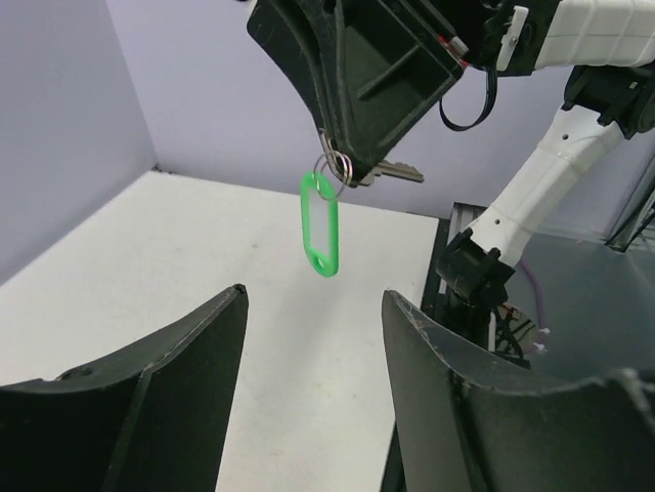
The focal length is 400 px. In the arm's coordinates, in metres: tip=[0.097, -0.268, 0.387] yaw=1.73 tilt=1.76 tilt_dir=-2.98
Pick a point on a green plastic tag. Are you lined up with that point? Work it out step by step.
Green plastic tag: pixel (319, 210)
Going straight down, the gripper lands: below the picture
Gap right in the picture ≈ 0.003 m
Gap up in the picture ≈ 0.024 m
Picture right, in the arm's axes = (cos(yaw), sin(yaw)) = (cos(1.73), sin(1.73)) = (-0.159, 0.987)
Picture up, in the arm's axes = (-sin(yaw), cos(yaw)) = (-0.987, -0.159)
Move = gap right · picture right + gap up · picture up = 0.003 · (-0.159, 0.987) + 0.024 · (-0.987, -0.159) = (-0.024, -0.001) m
Target = tip + move = (0.097, -0.268) + (-0.024, -0.001) = (0.073, -0.269) m
Distance to move = √((-0.024)² + (-0.001)²) = 0.024 m
Lined up (within 0.02 m)? 0.024 ≥ 0.02, so no
